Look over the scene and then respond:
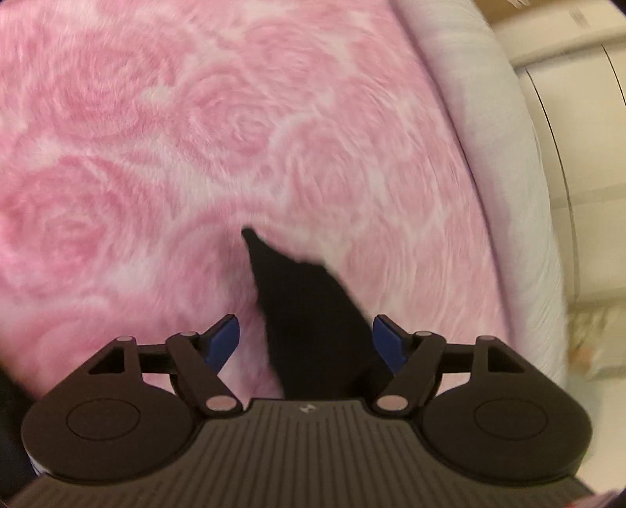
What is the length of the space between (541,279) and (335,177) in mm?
615

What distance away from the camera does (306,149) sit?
0.829 feet

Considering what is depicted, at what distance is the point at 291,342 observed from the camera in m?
0.21

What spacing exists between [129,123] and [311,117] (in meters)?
0.17

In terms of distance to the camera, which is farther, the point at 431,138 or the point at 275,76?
the point at 431,138

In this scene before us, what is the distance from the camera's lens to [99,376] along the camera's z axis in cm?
6.1

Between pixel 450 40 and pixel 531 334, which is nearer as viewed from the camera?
pixel 450 40

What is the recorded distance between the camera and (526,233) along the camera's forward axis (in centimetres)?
50.9

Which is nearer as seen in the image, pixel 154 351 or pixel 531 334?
pixel 154 351

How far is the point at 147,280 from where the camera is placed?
16.1 centimetres

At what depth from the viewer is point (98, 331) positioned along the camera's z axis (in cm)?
13.7

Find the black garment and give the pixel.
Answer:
[305,308]

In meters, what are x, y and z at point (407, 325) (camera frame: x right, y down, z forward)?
(0.116, 0.083, 0.333)

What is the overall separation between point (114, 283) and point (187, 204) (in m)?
0.07

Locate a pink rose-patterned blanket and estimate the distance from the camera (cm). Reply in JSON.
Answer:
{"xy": [164, 164], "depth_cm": 16.1}

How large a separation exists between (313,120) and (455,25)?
46.1cm

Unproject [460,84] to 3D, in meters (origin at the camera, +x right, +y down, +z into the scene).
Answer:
(0.284, -0.328, 0.437)

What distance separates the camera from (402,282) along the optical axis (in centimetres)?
33.1

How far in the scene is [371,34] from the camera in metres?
0.33
